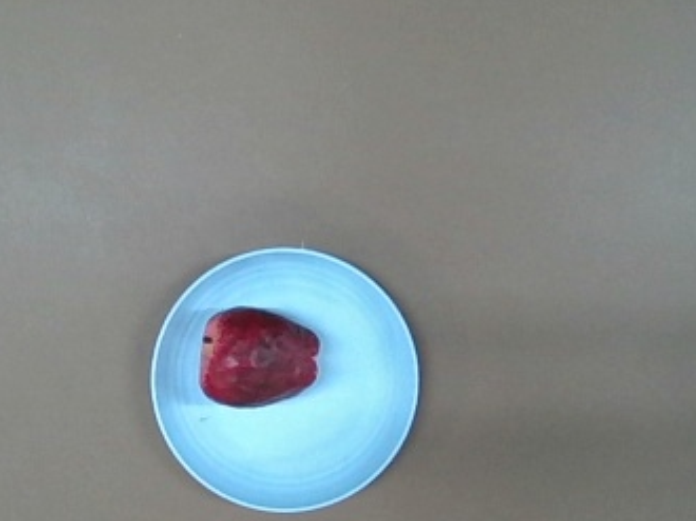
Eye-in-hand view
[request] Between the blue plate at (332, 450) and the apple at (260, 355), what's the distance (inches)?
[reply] Around 4.3 inches, point to point.
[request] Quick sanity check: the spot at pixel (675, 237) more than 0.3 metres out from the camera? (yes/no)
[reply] Yes
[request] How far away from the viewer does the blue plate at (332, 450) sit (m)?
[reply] Looks like 0.616 metres.
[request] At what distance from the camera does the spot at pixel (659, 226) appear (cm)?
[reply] 63.9 centimetres from the camera.
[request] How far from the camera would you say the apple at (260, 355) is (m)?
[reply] Around 0.560 metres.
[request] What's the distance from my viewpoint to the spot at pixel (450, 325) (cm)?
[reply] Around 63.1 centimetres.
